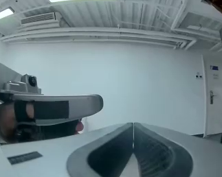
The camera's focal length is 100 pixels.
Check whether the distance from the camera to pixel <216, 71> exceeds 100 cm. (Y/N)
Y
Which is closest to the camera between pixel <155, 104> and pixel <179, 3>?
Between pixel <179, 3> and pixel <155, 104>, the nearer to the camera turns out to be pixel <179, 3>.
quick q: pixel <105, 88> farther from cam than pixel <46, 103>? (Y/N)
Y
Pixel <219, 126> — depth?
In camera coordinates, pixel <219, 126> has a depth of 163 cm.
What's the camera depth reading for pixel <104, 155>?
From the viewpoint of this photo, pixel <104, 155> is 8 cm away.
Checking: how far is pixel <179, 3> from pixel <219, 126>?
The vector from pixel <179, 3> to pixel <219, 126> has a length of 289 cm.
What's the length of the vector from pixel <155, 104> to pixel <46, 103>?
The distance separating pixel <155, 104> and pixel <46, 103> is roughly 216 cm.
